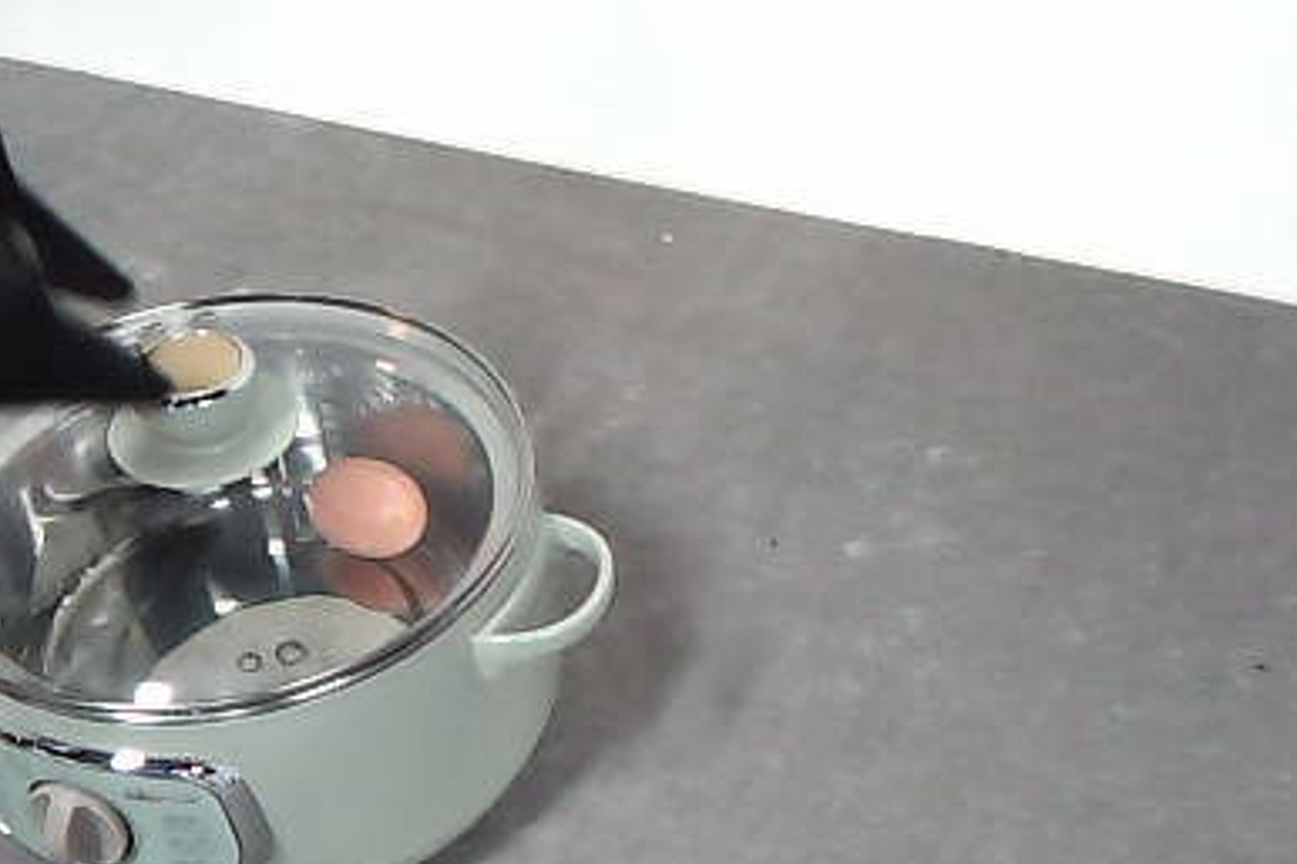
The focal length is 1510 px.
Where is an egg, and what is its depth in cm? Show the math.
Position in the image: (371, 502)
Edges: (310, 509), (425, 509)
Size in the image = 425 - 310 = 115 px
Physical size ≈ 5.2 cm
Distance = focal length × physical size / size in the image = 1510 × 5.2 / 115 = 68.3 cm
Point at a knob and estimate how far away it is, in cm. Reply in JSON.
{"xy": [85, 832], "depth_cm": 53.7}
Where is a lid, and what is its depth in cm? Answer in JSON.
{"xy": [226, 546], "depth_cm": 68.2}
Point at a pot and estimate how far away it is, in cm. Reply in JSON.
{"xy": [250, 620], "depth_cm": 69.4}
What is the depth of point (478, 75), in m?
0.956
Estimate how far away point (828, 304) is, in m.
0.852
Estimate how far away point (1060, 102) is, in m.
0.819
